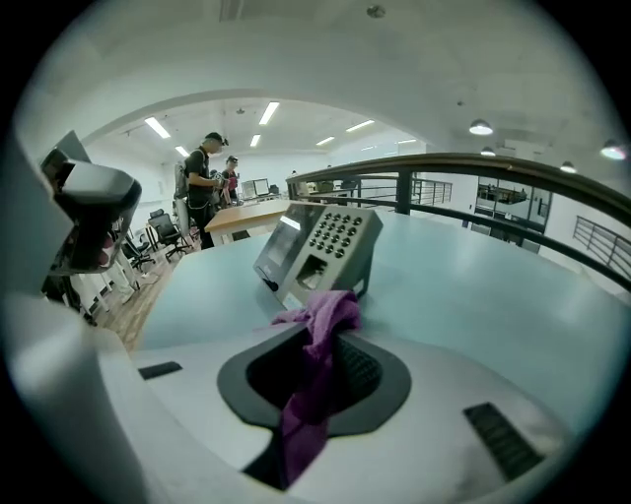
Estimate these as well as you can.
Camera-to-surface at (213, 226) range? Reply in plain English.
Roughly 30.3 inches.

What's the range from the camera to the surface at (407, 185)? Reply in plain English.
24.4 inches.

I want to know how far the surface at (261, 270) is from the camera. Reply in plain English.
Roughly 8.6 inches from the viewpoint.

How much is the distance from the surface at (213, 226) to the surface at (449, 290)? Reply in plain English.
The distance is about 40.1 inches.

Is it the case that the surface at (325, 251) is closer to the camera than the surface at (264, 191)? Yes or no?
yes

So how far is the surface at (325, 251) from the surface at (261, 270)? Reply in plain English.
~4.6 inches

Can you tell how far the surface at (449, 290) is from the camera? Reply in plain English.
6.7 inches or so.

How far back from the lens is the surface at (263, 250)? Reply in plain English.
9.3 inches from the camera.

